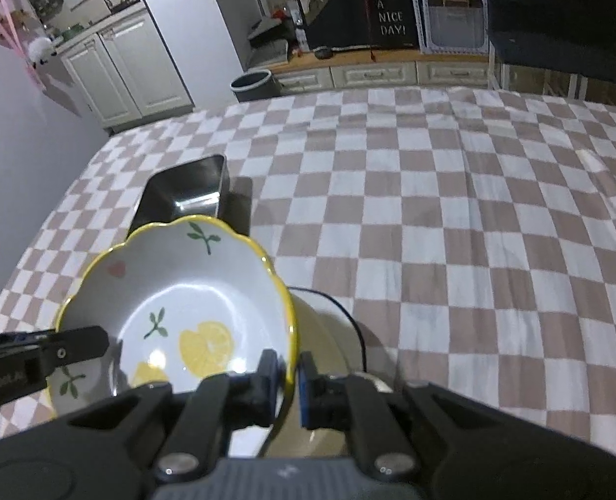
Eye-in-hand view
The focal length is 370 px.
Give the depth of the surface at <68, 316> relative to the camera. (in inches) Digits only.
6.5
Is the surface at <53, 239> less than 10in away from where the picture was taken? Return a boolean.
False
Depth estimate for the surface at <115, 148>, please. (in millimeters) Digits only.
599
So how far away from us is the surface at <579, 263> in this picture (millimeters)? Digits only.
261
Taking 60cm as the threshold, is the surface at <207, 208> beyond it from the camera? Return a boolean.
False
